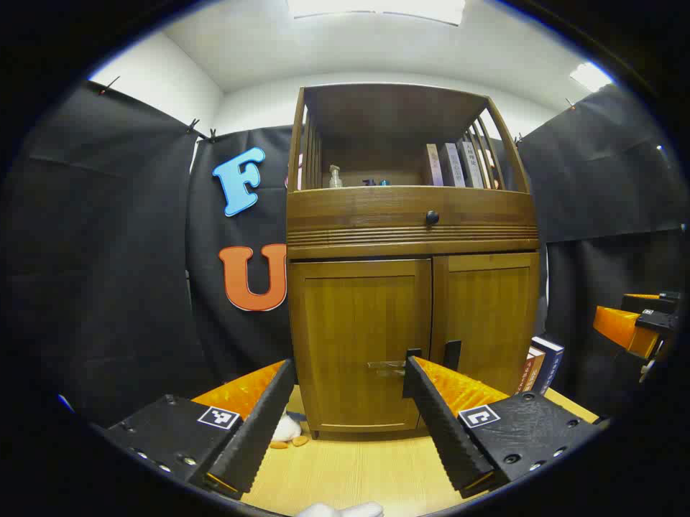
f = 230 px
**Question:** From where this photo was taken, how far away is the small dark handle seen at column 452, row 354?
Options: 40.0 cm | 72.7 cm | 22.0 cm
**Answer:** 40.0 cm

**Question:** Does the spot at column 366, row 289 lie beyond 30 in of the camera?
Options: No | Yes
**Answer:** No

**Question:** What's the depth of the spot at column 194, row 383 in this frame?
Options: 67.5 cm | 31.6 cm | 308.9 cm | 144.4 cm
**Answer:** 67.5 cm

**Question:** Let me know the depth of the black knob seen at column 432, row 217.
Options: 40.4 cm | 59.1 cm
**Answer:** 40.4 cm

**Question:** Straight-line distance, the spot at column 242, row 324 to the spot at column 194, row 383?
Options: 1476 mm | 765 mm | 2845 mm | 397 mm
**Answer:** 397 mm

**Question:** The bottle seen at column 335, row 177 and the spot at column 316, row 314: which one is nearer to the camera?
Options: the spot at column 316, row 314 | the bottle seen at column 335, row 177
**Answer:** the spot at column 316, row 314

